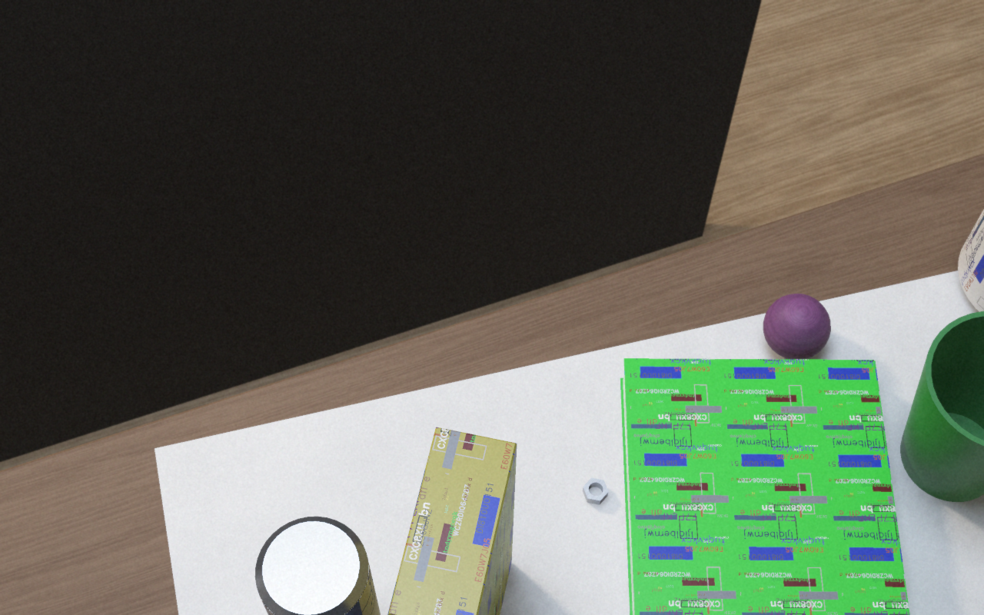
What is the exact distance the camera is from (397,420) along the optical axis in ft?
2.784

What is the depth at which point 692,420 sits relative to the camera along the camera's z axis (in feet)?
2.687

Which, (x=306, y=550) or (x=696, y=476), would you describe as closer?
(x=306, y=550)

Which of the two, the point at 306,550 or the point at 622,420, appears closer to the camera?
the point at 306,550

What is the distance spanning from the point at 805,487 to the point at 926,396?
8.9 cm

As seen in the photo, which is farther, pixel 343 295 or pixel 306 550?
pixel 343 295

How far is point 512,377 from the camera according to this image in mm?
862

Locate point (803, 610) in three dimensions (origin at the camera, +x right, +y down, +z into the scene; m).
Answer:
(0.166, 0.162, 0.766)

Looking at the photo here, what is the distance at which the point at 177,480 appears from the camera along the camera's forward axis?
0.830 meters

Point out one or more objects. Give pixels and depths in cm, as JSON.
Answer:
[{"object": "nut", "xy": [597, 484], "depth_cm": 82.5}]

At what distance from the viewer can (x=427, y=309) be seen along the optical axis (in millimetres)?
1616

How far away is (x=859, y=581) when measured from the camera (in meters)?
0.774

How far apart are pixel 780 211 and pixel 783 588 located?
3.295 feet

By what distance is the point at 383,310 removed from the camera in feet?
5.190

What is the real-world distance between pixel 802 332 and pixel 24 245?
0.725 m

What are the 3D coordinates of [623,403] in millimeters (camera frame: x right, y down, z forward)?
(78, 57, 853)

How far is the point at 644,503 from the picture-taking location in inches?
31.29

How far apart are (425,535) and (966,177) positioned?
48.8cm
